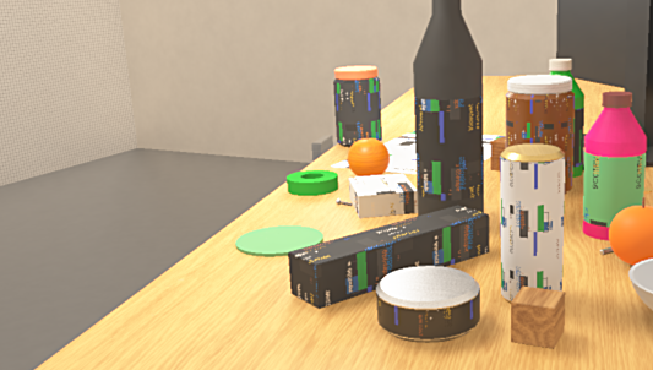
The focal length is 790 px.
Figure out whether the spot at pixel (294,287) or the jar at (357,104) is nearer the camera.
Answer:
spot at pixel (294,287)
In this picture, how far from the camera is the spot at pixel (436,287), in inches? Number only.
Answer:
24.9
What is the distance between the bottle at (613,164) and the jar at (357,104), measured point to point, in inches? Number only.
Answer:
23.2
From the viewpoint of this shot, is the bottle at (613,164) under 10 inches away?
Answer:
no
